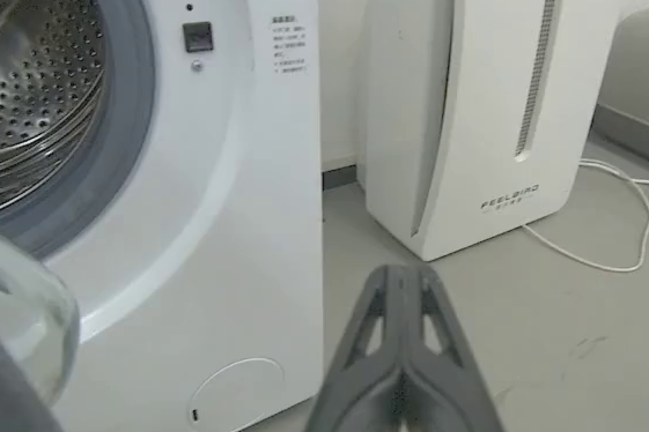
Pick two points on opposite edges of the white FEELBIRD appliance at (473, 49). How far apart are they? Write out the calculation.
Real size: about 40.2 cm
Opposite edges: (369, 43), (606, 57)
Apparent size = sqrt((606 - 369)^2 + (57 - 43)^2) = 237 px
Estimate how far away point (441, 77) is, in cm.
83.0
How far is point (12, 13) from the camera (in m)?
0.652
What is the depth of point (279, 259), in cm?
57.5
